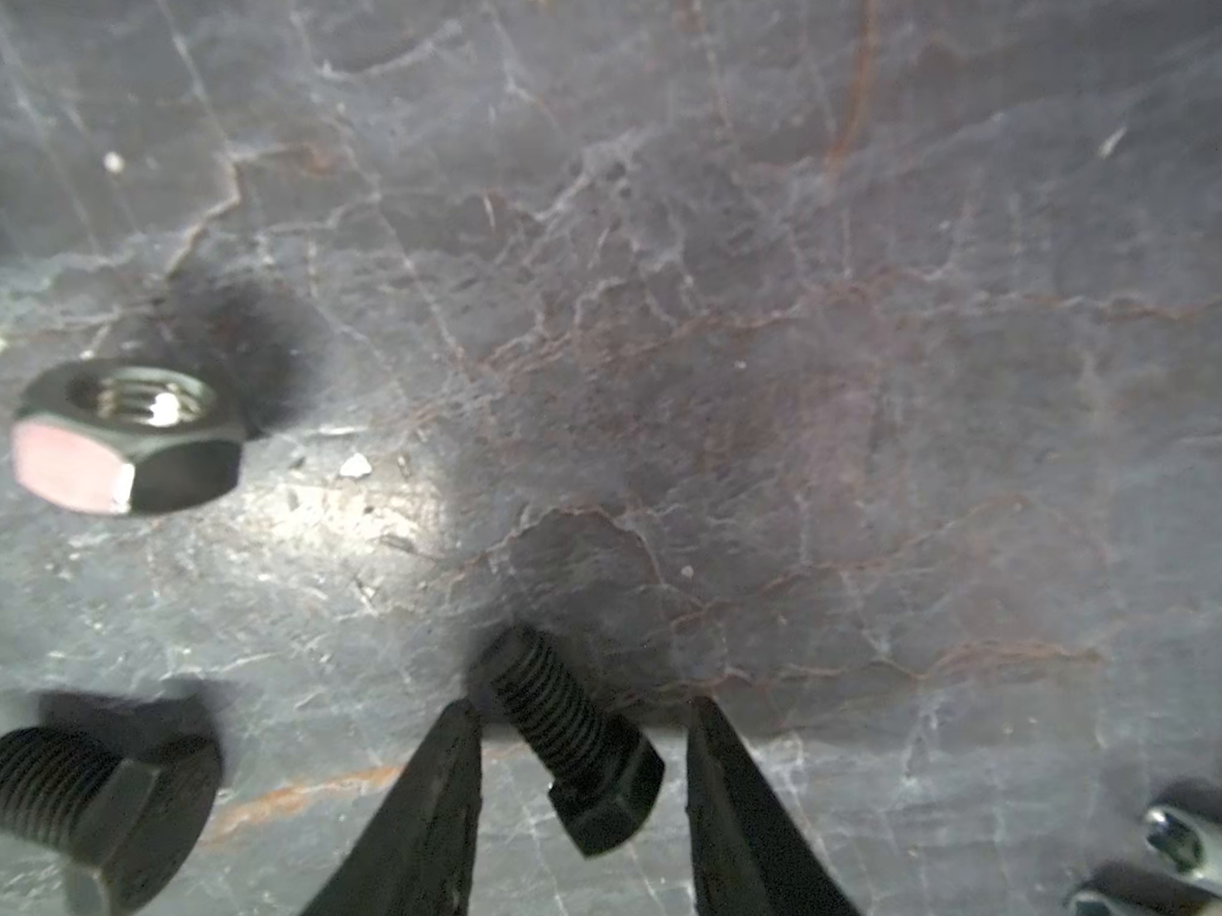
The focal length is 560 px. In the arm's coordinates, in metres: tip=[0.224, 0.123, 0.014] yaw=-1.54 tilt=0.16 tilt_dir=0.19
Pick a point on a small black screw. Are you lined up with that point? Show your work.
Small black screw: at (582, 751)
Going straight down, the gripper lands at: (578, 742)
Gap right in the picture ≈ 0.001 m
Gap up in the picture ≈ 0.005 m
Picture right, in the arm's axes = (cos(yaw), sin(yaw)) = (cos(-1.54), sin(-1.54)) = (0.031, -1.000)
Picture up, in the arm's axes = (-sin(yaw), cos(yaw)) = (1.000, 0.031)
Move = gap right × picture right + gap up × picture up = 0.001 × (0.031, -1.000) + 0.005 × (1.000, 0.031) = (0.005, -0.001) m
Goal = tip + move = (0.224, 0.123) + (0.005, -0.001) = (0.229, 0.122) m
Distance to move = √(0.005² + (-0.001)²) = 0.005 m
Lined up (within 0.02 m)? 0.005 < 0.02, so yes
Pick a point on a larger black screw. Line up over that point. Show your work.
Larger black screw: at (95, 807)
Going straight down, the gripper lands at: (578, 742)
Gap right in the picture ≈ -0.074 m
Gap up in the picture ≈ -0.002 m
Picture right, in the arm's axes = (cos(yaw), sin(yaw)) = (cos(-1.54), sin(-1.54)) = (0.031, -1.000)
Picture up, in the arm's axes = (-sin(yaw), cos(yaw)) = (1.000, 0.031)
Move = gap right × picture right + gap up × picture up = -0.074 × (0.031, -1.000) + (-0.002) × (1.000, 0.031) = (-0.004, 0.074) m
Goal = tip + move = (0.224, 0.123) + (-0.004, 0.074) = (0.220, 0.197) m
Distance to move = √((-0.004)² + 0.074²) = 0.074 m
Lined up already (within 0.02 m)? 0.074 ≥ 0.02, so no
